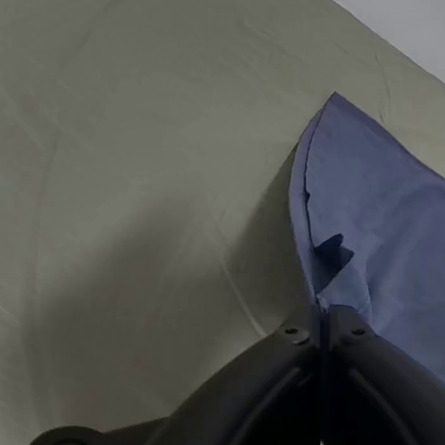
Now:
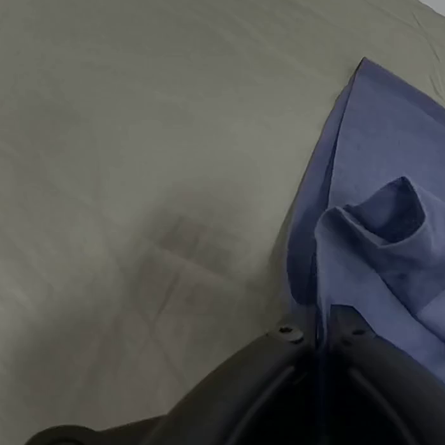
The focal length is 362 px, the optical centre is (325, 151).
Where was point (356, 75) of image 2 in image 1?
[327, 105]
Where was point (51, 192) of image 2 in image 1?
[163, 160]
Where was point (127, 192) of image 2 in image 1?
[202, 164]
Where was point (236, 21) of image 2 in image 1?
[249, 66]
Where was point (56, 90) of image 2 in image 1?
[154, 106]
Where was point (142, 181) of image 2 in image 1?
[209, 159]
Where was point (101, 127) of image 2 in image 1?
[183, 129]
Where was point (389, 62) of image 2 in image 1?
[349, 97]
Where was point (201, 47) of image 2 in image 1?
[231, 84]
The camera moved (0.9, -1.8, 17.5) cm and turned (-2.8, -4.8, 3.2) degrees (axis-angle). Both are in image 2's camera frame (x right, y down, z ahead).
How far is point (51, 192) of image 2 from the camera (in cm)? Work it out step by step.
Same point in image 1: (163, 160)
Lens distortion: too large to triangulate
Estimated depth ≈ 13.5 cm
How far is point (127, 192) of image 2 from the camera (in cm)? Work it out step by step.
Same point in image 1: (202, 164)
Lens distortion: too large to triangulate
Estimated depth ≈ 15.7 cm
